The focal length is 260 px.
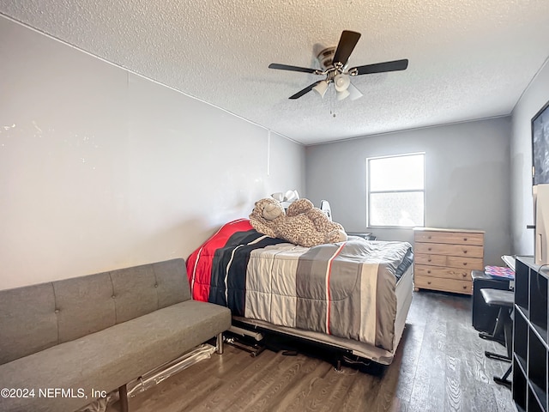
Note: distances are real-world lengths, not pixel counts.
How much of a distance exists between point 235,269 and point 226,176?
4.46 feet

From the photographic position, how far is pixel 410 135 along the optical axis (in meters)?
4.23

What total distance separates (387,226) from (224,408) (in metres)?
3.75

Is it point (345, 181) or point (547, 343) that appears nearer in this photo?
point (547, 343)

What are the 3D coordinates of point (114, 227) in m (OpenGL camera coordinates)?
(-1.33, -0.18, -2.19)

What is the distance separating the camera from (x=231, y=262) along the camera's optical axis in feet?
8.08

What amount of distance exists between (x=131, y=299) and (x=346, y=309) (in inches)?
64.5

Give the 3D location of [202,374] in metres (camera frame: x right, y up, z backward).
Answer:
(-0.53, -1.25, -1.95)

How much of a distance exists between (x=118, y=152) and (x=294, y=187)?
10.4ft

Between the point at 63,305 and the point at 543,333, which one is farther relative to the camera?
the point at 63,305

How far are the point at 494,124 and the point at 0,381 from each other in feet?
17.5

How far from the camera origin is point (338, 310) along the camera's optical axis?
191 cm

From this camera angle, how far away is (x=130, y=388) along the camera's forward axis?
175 centimetres

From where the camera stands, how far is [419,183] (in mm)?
4258

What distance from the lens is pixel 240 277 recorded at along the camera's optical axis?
236 centimetres

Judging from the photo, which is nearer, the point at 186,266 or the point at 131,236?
the point at 131,236

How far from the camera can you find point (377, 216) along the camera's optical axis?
4.64 meters

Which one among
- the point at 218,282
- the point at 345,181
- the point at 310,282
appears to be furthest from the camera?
the point at 345,181

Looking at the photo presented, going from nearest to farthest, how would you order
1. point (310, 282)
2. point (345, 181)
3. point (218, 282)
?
point (310, 282), point (218, 282), point (345, 181)

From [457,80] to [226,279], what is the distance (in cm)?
288

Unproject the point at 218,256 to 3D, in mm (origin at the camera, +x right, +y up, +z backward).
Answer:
(-553, -494, -2588)

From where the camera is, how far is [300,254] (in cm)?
226

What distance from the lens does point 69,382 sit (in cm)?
127
